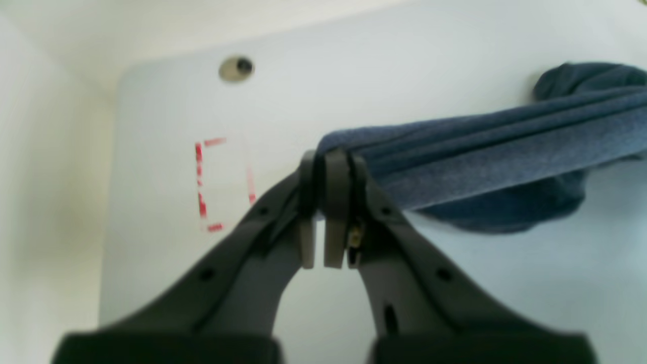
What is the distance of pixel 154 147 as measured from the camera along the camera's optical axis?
43.7cm

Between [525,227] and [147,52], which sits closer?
[525,227]

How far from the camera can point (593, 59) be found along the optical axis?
389 millimetres

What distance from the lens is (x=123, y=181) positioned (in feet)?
1.39

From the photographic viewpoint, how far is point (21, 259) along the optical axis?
420 millimetres

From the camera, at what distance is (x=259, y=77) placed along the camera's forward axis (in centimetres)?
45.8

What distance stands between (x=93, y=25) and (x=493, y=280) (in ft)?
2.43

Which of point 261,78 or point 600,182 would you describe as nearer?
point 600,182

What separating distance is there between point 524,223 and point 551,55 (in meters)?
0.27

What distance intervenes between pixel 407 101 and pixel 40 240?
62.5 cm

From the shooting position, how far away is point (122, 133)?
17.87 inches

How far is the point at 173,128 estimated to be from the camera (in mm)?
445

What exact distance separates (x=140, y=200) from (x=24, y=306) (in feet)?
0.80

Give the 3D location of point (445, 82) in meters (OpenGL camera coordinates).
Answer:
(0.174, 0.153, -0.410)

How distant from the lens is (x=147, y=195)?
16.23 inches

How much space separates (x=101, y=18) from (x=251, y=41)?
26.4cm

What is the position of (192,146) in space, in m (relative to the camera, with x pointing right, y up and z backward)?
(-0.214, 0.061, -0.431)

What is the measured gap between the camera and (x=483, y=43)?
419 mm

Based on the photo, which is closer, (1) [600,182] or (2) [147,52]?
(1) [600,182]

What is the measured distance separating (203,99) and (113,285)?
0.30 meters

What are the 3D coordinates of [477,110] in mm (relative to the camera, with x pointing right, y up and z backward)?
(213, 106, -393)
